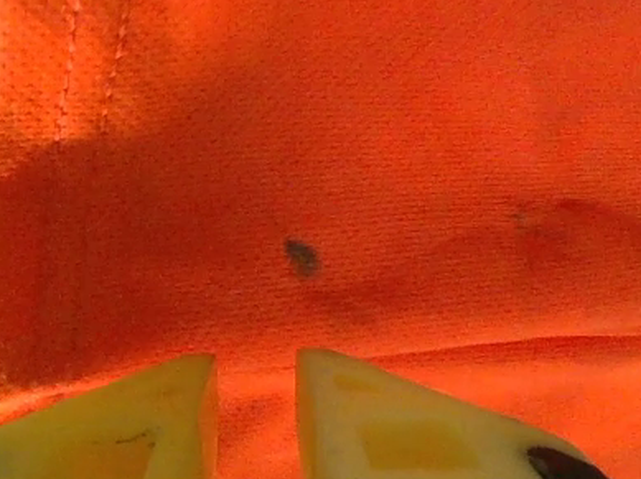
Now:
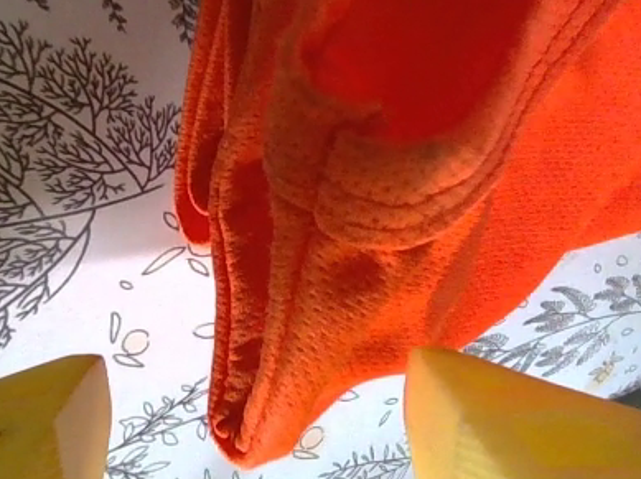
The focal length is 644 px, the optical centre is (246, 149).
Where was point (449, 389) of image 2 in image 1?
on the gripper
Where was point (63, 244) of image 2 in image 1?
out of view
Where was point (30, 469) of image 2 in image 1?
on the gripper
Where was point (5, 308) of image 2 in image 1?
out of view
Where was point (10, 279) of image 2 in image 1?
out of view
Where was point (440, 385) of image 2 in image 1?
on the gripper
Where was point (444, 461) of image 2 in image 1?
on the gripper
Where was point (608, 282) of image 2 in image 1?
out of view
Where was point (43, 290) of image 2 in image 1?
out of view
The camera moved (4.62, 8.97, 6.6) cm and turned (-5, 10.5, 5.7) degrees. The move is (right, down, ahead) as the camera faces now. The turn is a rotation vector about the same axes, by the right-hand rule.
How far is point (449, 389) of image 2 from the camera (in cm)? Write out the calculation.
Same point in image 1: it moves with the camera, so can't triangulate
Depth by eye: about 7.6 cm
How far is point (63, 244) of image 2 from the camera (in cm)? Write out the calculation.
Same point in image 1: out of view, so can't triangulate
Depth by eye: about 11.4 cm
